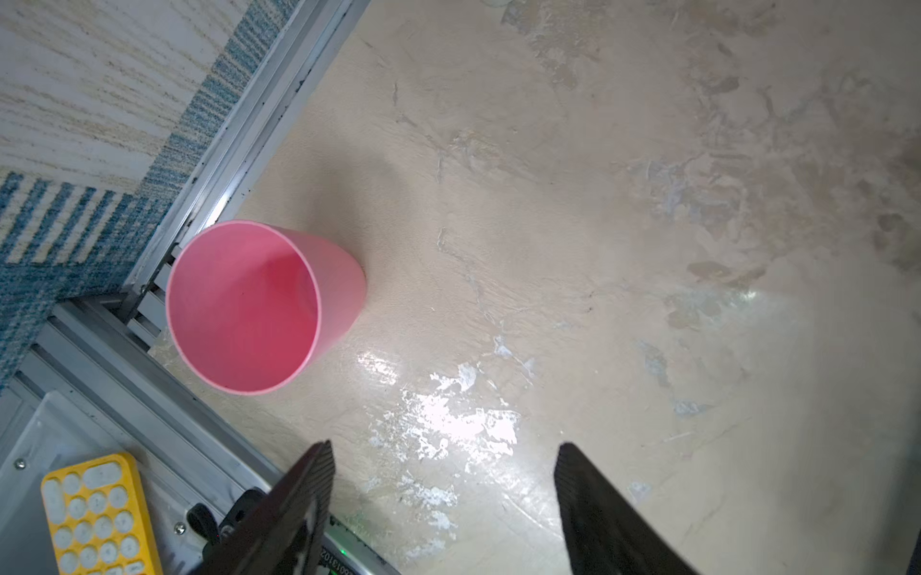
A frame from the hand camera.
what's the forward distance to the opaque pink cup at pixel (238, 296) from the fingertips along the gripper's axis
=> 11.4cm
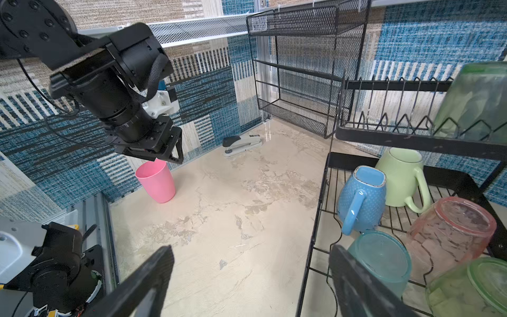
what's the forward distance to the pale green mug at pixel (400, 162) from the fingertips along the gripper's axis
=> 25.2cm
